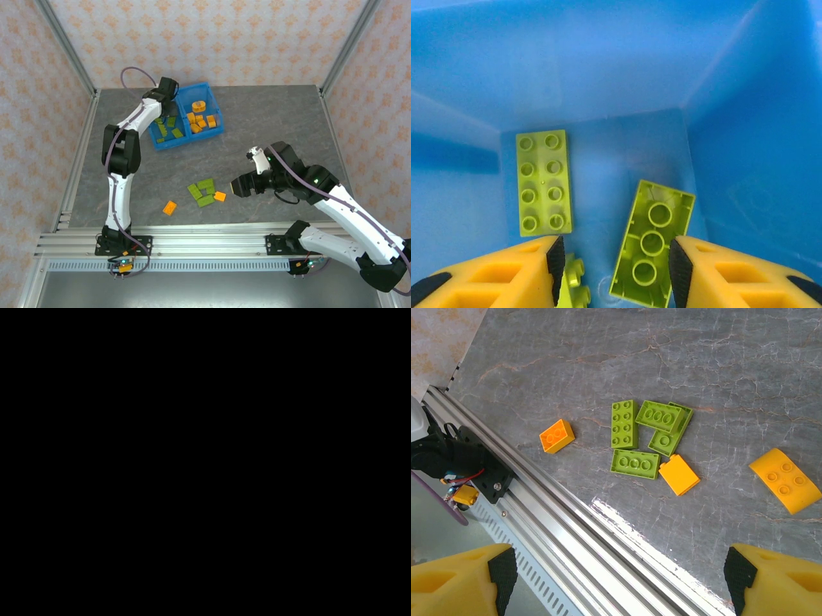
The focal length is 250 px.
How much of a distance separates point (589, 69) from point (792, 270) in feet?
0.302

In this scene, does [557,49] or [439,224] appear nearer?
[557,49]

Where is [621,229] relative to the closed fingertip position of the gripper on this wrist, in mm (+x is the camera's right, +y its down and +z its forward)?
(4, 12, 65)

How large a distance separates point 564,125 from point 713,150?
0.093 metres

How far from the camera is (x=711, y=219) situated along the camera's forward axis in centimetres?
14.2

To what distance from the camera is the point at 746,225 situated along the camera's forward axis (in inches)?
4.08

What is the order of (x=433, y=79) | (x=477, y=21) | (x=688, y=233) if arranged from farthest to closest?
(x=688, y=233) > (x=433, y=79) > (x=477, y=21)

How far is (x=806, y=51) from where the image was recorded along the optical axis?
62mm

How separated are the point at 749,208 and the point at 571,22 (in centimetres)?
9.3

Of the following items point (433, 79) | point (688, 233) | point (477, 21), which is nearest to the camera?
point (477, 21)

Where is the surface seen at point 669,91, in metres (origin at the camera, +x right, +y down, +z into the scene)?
(0.029, -0.033, 0.132)

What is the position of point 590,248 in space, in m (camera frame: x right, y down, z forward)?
(-0.014, 0.059, 0.159)

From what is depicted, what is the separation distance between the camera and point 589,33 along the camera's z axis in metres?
0.078

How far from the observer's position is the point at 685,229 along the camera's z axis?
0.434 ft

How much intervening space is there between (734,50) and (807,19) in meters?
0.032

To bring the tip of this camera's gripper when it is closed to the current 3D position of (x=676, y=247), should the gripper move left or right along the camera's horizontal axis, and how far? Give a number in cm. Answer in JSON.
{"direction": "right", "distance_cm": 2.0}

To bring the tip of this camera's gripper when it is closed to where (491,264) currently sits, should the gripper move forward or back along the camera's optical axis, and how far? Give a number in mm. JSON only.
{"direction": "back", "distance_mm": 25}

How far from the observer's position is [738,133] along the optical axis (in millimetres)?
100

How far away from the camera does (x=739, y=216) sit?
0.108 m

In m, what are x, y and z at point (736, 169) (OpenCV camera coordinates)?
(0.052, 0.006, 0.106)

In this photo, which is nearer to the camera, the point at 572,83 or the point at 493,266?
the point at 493,266

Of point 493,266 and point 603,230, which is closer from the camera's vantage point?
point 493,266

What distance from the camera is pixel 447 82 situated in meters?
0.096

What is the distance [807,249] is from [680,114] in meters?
0.107

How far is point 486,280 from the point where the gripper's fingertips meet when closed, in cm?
4.4

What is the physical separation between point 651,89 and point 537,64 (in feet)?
0.191

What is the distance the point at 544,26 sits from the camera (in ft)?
0.239
